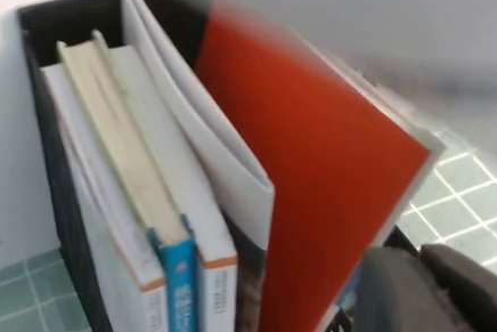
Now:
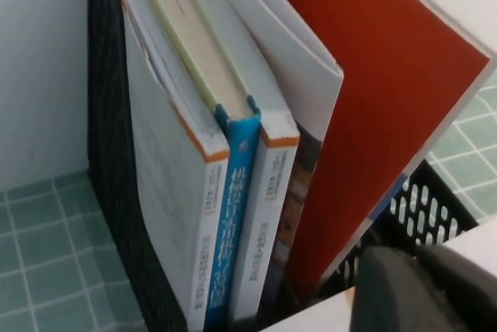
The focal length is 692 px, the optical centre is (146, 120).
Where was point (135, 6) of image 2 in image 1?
[67, 113]
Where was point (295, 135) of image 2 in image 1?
[232, 254]
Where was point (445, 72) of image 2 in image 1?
[388, 160]
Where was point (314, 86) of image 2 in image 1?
[248, 198]
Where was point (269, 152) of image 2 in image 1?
[208, 272]
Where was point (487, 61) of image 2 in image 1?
[428, 153]
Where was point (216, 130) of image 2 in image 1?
[150, 254]
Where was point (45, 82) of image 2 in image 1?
[1, 173]
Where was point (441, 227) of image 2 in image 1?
hidden
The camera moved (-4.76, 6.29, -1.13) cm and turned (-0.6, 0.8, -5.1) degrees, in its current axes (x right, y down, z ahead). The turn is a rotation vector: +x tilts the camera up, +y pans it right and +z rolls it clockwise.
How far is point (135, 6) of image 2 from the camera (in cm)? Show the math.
Same point in image 1: (67, 113)
Lens distortion: small
Without the rotation = (67, 113) rotated by (0.6, -0.8, 5.1) degrees = (58, 98)
Parallax in y = 98 - 6 = 92 px
Pixels from centre = 98 - 120 = -22 px
Depth = (focal length * move down - pixels from centre * move ahead) / parallax = (692 * 6.29 - (-22) * (-1.13)) / 92 = (4352.68 - 24.86) / 92 = 4327.82 / 92 = 47.0 cm
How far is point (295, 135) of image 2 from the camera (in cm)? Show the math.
Same point in image 1: (232, 254)
Lens distortion: small
Without the rotation = (232, 254) rotated by (0.6, -0.8, 5.1) degrees = (210, 253)
Parallax in y = 253 - 135 = 118 px
Pixels from centre = 253 - 120 = 133 px
Depth = (focal length * move down - pixels from centre * move ahead) / parallax = (692 * 6.29 - 133 * (-1.13)) / 118 = (4352.68 - (-150.29)) / 118 = 4502.97 / 118 = 38.2 cm
